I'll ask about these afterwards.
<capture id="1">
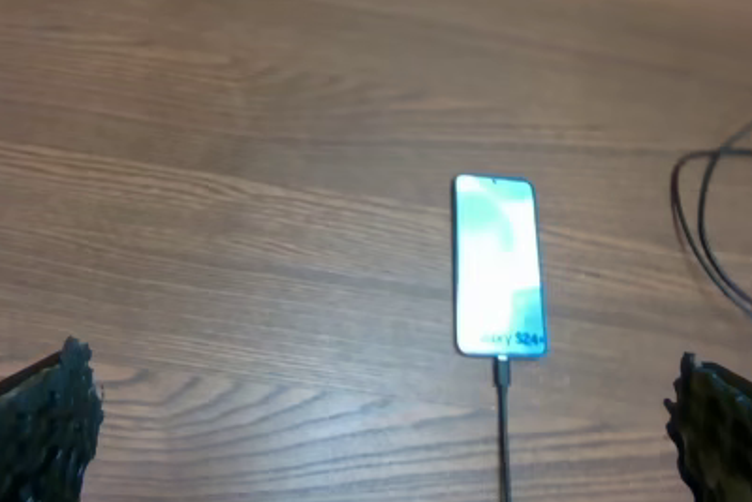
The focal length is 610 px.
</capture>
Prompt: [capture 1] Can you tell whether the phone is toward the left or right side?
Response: right

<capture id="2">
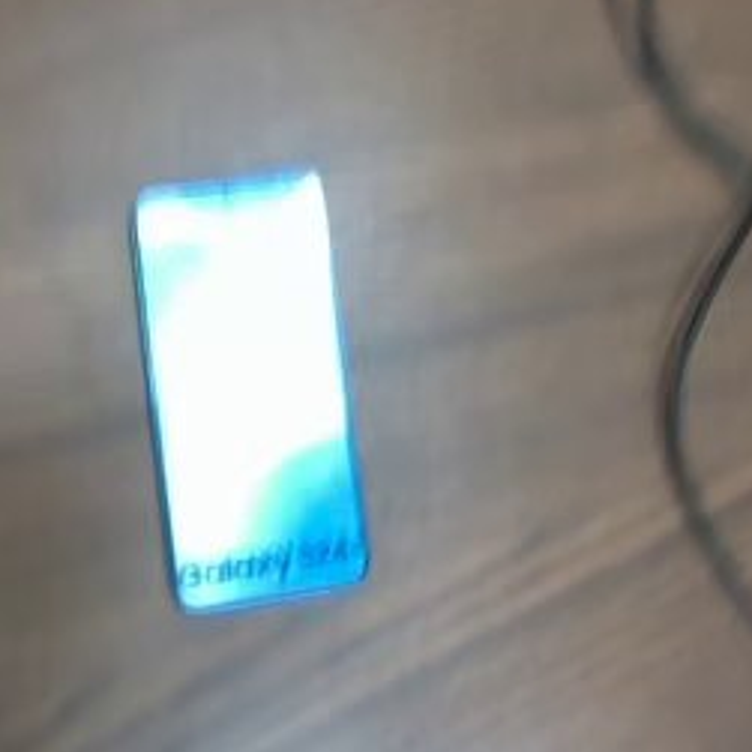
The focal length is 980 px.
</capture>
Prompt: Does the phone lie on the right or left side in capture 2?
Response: left

